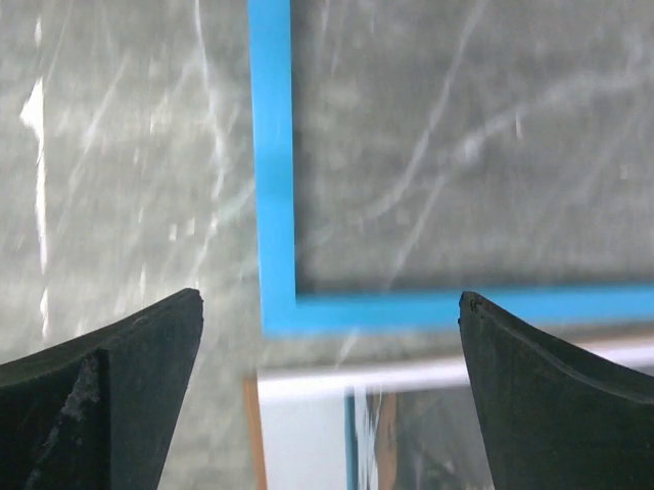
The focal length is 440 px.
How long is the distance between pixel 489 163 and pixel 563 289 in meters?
0.100

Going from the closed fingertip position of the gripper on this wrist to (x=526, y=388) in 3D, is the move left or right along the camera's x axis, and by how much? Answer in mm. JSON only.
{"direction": "right", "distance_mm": 40}

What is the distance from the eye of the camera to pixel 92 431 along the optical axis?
0.087 metres

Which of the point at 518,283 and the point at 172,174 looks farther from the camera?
the point at 518,283

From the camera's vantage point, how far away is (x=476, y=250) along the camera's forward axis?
270 mm

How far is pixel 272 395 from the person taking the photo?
28.6cm

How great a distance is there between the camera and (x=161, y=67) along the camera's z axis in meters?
0.230

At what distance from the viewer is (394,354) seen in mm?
286

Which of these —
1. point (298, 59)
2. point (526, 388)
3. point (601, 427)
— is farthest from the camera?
point (298, 59)

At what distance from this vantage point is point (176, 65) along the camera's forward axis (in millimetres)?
230

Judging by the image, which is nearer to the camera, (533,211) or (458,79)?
(458,79)

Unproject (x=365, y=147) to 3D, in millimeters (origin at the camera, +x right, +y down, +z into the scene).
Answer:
(22, -55, 248)

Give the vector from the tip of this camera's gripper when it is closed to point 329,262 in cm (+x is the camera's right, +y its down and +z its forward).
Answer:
(0.1, -0.7, 11.6)

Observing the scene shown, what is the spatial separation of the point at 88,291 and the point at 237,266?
8.6 cm

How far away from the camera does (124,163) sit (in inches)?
9.50

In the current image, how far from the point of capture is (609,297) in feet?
0.936

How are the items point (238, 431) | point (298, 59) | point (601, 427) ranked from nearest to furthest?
1. point (601, 427)
2. point (298, 59)
3. point (238, 431)

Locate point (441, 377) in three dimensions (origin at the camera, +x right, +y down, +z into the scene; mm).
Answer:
(77, 88, 293)

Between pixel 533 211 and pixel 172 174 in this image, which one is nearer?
pixel 172 174

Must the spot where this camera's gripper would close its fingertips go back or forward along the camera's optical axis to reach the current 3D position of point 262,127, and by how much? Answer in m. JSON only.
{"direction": "forward", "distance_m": 0.081}

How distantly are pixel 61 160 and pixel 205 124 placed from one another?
0.256ft

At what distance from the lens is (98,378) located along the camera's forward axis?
0.289 feet

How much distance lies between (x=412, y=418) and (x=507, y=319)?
21.4cm

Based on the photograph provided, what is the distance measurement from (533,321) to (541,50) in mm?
166

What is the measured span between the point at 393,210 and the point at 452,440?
0.172m

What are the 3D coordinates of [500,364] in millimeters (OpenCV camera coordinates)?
(42, 29, 105)

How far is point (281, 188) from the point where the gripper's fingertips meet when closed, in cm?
10.5
